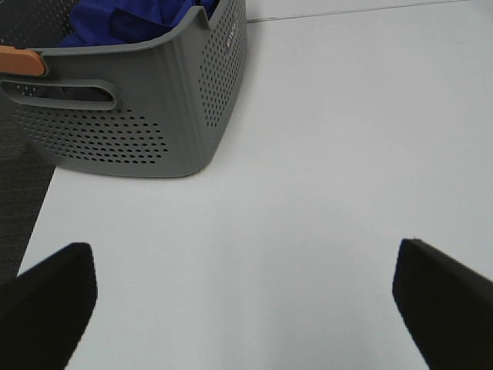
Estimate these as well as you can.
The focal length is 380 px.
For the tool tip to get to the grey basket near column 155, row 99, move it 81 mm left, 5 mm up and 259 mm forward.
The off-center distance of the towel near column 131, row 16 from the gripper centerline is 138 mm left.
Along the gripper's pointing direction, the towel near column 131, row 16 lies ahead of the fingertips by 420 mm.
